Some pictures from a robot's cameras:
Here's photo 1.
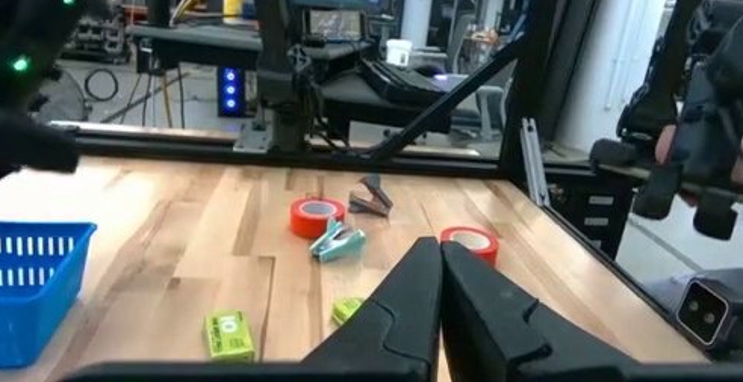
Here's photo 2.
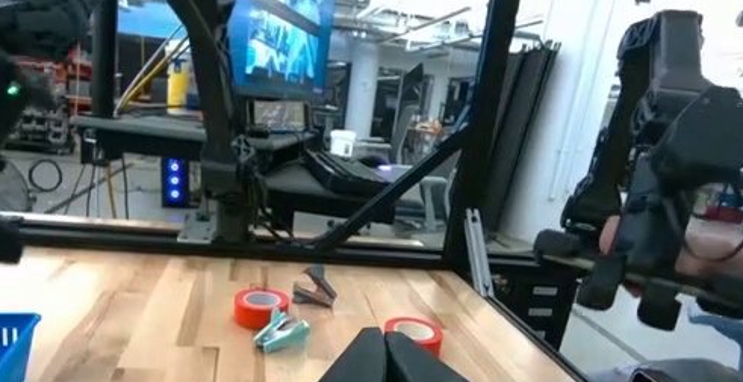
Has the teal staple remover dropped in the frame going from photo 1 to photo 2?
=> yes
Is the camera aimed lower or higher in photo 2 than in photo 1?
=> higher
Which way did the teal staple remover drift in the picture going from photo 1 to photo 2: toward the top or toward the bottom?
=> toward the bottom
